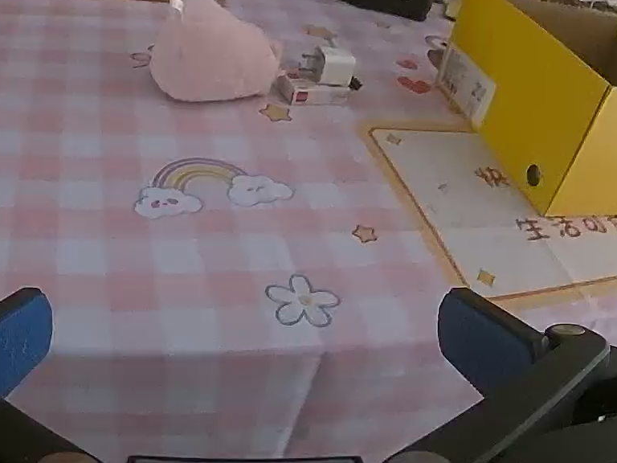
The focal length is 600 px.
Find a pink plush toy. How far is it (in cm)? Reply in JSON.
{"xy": [208, 56], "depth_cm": 43.9}
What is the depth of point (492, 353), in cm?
10.9
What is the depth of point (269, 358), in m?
0.286
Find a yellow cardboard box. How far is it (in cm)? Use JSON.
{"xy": [587, 111], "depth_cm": 37.9}
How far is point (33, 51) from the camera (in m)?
0.493
